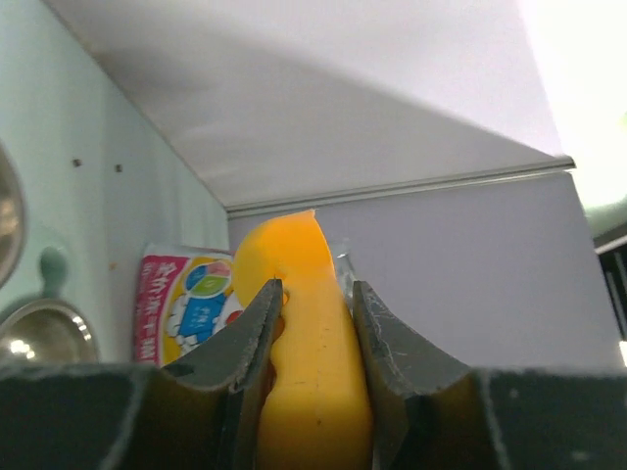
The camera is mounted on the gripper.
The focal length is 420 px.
Query: am i right that the surface at <56, 194> is further from camera than the surface at <533, 348>
1. Yes
2. No
Result: 2
Query: How far off is the surface at <412, 215> from whoever took this picture?
1. 406 millimetres
2. 676 millimetres
3. 1123 millimetres
Result: 3
Query: Distance from camera: which is greater, the surface at <45, 423> or the surface at <503, 317>?
1. the surface at <45, 423>
2. the surface at <503, 317>
Result: 2
Query: Pick the farther one: the surface at <237, 310> or the surface at <336, 70>.
1. the surface at <237, 310>
2. the surface at <336, 70>
Result: 2
Query: Determine the distance from the surface at <237, 310> to the surface at <503, 317>.
1. 792 millimetres
2. 382 millimetres
3. 1641 millimetres
Result: 1
Query: What's the as-the-crow-flies distance from the surface at <56, 194> to the surface at <336, 70>?
1. 304 millimetres
2. 430 millimetres
3. 608 millimetres
Result: 2
